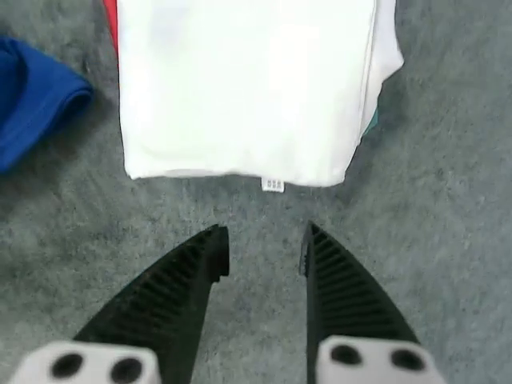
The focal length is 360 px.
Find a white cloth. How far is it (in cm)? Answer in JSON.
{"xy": [262, 88], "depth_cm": 22.3}
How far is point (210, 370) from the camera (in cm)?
29.5
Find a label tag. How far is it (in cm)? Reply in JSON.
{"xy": [269, 186], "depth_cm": 23.4}
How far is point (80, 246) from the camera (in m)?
0.273
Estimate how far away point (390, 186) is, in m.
0.305
